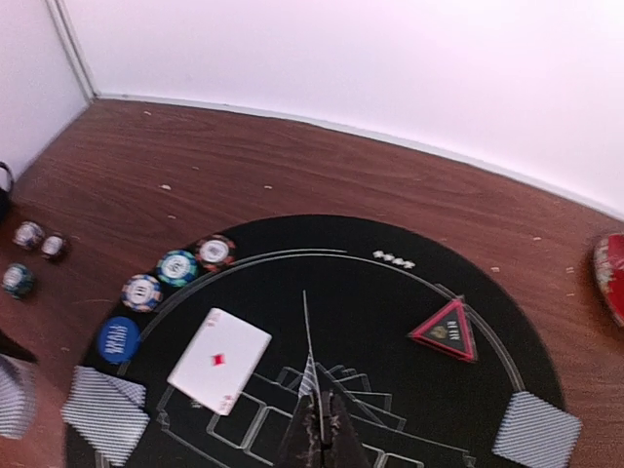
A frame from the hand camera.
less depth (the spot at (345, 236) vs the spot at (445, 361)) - The spot at (445, 361)
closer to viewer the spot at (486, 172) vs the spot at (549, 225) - The spot at (549, 225)
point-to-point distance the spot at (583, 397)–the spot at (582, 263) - 6.8 in
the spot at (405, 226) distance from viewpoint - 14.2 in
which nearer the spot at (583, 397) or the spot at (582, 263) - The spot at (583, 397)
